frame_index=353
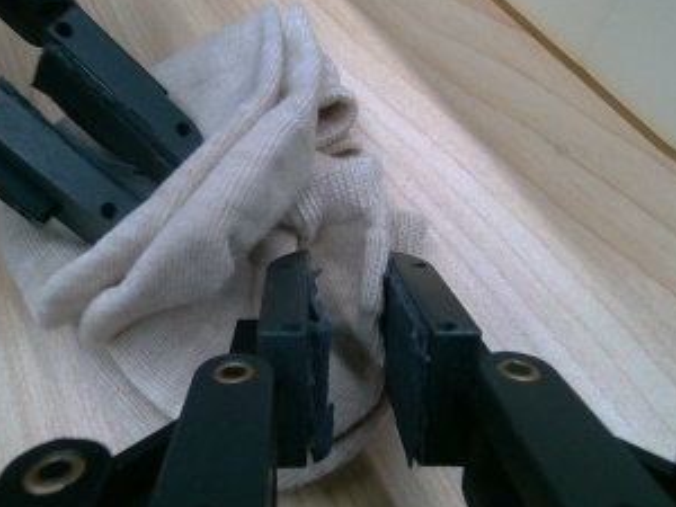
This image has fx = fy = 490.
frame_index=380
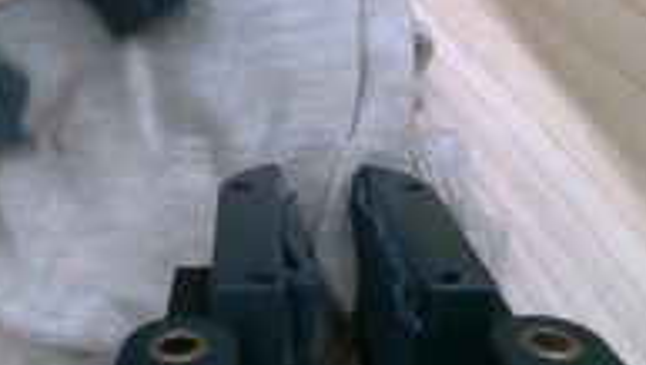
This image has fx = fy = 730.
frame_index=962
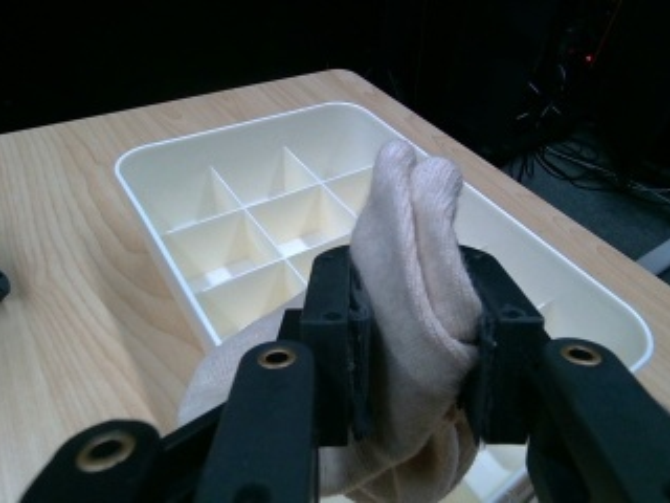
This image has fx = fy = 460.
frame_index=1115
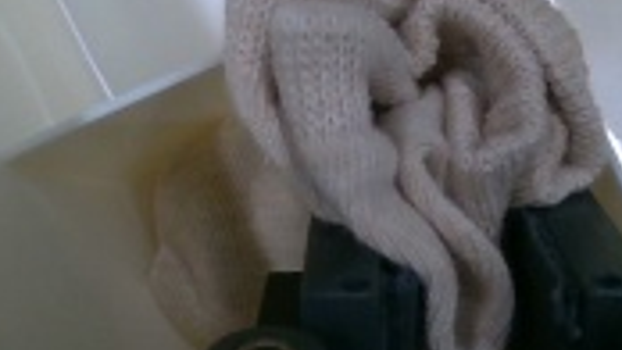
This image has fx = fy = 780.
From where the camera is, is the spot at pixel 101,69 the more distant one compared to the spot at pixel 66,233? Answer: yes
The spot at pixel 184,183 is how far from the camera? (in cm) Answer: around 11.4 centimeters
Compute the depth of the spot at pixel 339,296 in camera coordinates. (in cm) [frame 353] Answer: around 9.5 centimeters
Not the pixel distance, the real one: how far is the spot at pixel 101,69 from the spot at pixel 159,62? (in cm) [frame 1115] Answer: around 1.0 centimeters
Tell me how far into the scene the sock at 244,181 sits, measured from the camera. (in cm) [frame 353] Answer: around 8.1 centimeters
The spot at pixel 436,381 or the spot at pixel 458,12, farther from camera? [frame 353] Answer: the spot at pixel 458,12
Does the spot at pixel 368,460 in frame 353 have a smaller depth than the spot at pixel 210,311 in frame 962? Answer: yes
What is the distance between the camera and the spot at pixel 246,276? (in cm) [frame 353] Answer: around 9.5 centimeters
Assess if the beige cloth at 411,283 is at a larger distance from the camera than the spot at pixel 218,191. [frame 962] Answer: no
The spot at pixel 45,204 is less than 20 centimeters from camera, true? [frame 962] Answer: no
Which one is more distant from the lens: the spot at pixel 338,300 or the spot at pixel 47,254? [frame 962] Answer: the spot at pixel 47,254
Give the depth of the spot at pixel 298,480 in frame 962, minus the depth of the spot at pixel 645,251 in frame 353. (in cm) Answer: -7.7 centimeters
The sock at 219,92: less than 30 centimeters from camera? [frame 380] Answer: yes
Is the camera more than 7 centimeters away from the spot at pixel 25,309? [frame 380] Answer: yes
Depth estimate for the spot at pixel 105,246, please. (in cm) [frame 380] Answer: around 9.9 centimeters
